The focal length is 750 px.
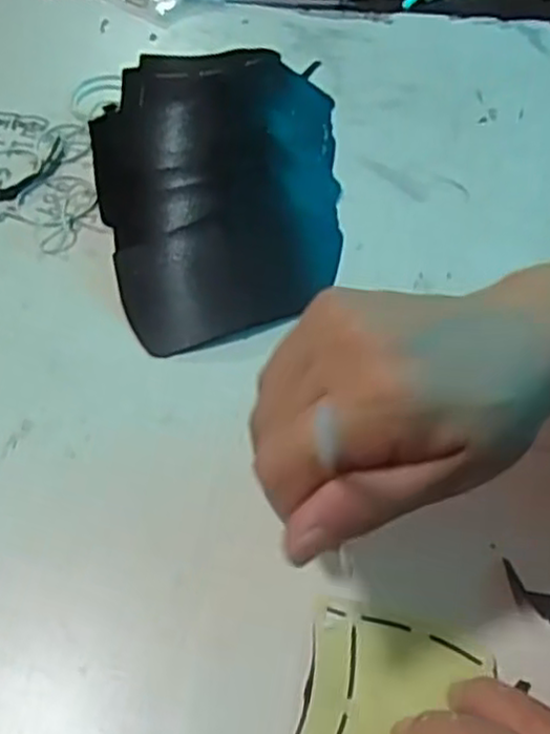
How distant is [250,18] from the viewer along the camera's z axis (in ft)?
1.913

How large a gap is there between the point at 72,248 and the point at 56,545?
0.607 ft

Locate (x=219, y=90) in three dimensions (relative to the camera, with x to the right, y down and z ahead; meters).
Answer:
(-0.034, -0.167, 0.454)

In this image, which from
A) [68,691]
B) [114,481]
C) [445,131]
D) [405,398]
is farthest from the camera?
[445,131]

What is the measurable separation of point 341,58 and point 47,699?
452 mm

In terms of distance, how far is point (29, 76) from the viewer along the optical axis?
0.543m

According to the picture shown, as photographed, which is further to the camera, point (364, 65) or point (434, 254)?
point (364, 65)

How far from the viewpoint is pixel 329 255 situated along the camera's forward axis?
413 millimetres

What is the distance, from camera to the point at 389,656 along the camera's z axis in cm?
29.4

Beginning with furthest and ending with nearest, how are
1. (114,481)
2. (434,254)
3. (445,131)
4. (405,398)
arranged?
(445,131) > (434,254) > (114,481) > (405,398)

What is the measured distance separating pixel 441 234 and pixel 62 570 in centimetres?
27.2

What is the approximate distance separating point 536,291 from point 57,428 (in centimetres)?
22.7

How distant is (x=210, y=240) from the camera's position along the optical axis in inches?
15.73

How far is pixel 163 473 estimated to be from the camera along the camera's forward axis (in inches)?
13.81

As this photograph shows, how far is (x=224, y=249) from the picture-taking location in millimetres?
397

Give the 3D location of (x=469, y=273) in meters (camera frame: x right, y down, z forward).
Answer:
(0.105, -0.051, 0.414)

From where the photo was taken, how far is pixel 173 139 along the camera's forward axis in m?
0.433

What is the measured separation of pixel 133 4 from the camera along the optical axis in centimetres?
60.1

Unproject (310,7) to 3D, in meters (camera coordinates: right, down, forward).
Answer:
(0.027, -0.281, 0.589)

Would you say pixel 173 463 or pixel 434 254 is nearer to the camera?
pixel 173 463

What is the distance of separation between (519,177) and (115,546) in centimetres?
31.8

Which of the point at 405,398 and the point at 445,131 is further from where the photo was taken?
the point at 445,131

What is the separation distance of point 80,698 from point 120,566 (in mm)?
55
